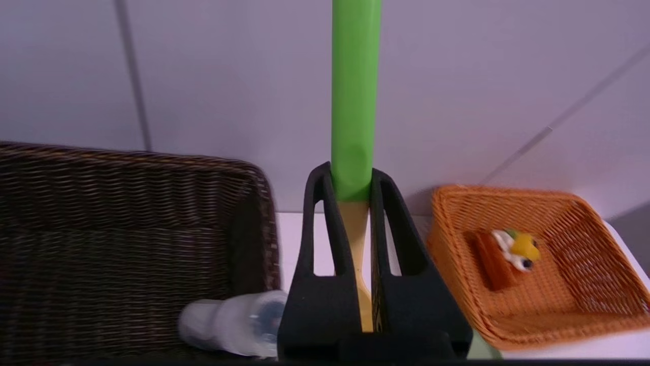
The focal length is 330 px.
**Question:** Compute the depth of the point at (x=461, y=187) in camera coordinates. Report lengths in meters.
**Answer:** 0.438 meters

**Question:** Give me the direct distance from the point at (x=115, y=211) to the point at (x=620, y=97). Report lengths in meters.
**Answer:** 0.532 meters

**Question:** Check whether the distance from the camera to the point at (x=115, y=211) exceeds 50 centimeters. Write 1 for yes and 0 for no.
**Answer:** 0

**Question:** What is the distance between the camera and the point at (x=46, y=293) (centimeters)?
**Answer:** 30.0 centimeters

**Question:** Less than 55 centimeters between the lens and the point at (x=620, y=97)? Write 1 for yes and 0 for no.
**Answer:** 1

